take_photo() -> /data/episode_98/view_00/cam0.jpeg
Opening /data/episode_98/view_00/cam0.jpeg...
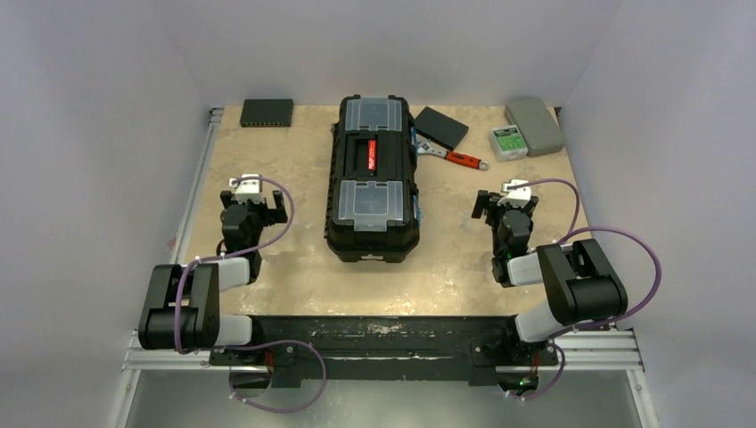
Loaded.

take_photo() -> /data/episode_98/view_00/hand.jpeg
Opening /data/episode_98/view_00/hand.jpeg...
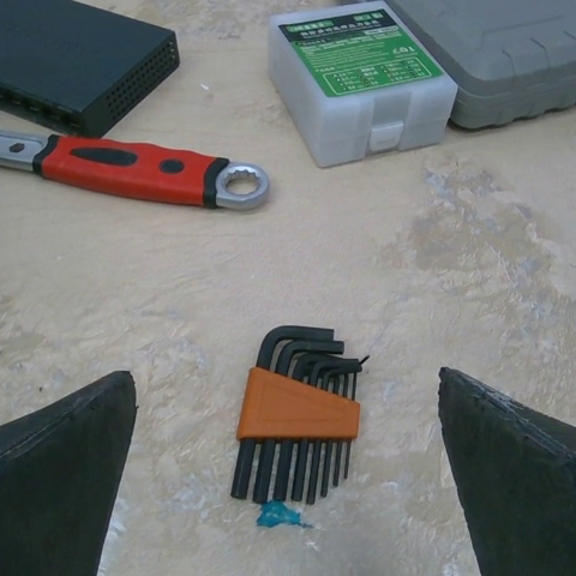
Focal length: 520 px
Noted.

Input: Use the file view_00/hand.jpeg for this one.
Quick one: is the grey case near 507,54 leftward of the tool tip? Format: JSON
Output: {"result": false}
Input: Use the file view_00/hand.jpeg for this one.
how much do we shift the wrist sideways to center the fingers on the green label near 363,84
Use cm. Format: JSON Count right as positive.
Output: {"right_cm": 4.2}
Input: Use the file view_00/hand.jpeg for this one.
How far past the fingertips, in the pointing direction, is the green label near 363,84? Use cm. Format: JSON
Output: {"result_cm": 20.7}
